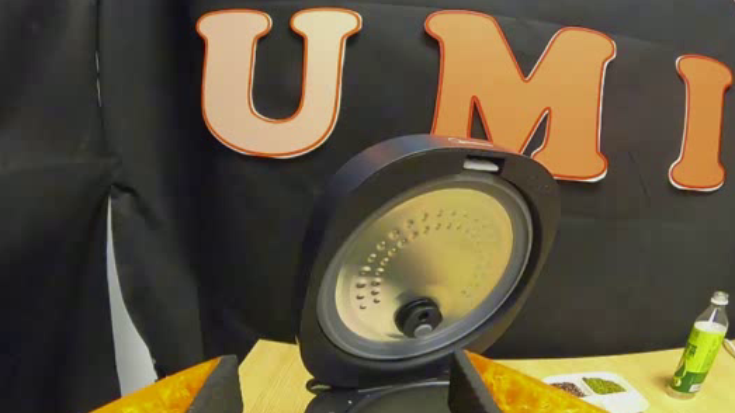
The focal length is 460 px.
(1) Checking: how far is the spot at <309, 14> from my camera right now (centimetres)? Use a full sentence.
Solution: In this image, the depth of the spot at <309, 14> is roughly 73.2 centimetres.
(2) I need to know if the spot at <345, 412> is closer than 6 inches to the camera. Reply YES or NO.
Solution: NO
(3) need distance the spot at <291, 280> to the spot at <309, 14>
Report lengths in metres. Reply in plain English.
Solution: Straight-line distance, the spot at <291, 280> to the spot at <309, 14>: 0.569 metres.
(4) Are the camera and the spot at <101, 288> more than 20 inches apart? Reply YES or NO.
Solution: YES
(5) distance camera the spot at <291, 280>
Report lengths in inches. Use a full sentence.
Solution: The distance from the camera to the spot at <291, 280> is 33.7 inches.
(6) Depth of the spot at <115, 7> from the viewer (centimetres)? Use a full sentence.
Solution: The estimated depth of the spot at <115, 7> from the camera is 74.7 centimetres.
